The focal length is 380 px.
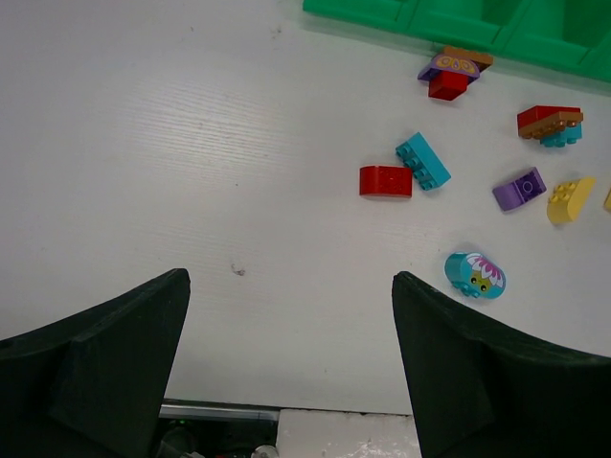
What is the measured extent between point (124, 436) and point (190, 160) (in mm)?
336

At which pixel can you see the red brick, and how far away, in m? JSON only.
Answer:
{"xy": [384, 180], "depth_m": 0.417}

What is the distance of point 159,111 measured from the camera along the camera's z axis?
393 millimetres

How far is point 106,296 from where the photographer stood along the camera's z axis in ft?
1.226

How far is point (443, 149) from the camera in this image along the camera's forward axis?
0.454 meters

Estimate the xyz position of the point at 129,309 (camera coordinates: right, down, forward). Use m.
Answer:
(-0.047, 0.021, 0.099)

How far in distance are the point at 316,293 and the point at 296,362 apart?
0.078 m

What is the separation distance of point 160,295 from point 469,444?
94mm

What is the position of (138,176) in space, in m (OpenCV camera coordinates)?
(-0.173, -0.054, 0.386)

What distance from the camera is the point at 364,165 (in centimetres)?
43.3

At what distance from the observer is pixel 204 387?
1.267ft

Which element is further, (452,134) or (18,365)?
(452,134)

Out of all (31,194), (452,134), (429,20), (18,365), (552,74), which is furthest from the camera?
(552,74)

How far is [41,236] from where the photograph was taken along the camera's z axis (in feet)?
1.199

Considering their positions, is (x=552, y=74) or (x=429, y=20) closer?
(x=429, y=20)

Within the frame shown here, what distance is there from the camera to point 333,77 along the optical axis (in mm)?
433

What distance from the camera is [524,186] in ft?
1.508

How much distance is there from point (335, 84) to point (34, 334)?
411 mm
